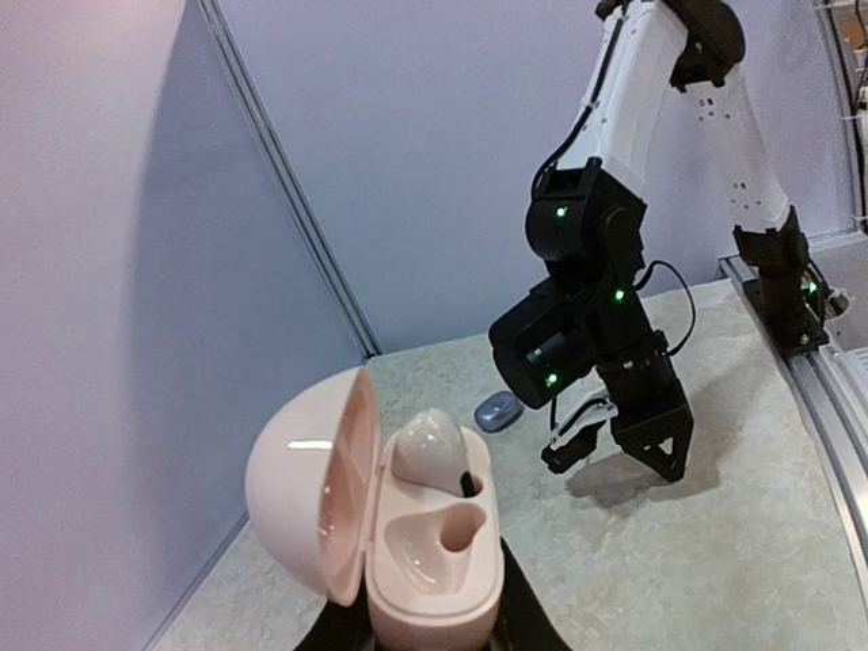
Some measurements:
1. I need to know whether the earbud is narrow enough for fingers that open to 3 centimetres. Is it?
Yes
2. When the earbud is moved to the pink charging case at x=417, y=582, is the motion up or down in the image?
down
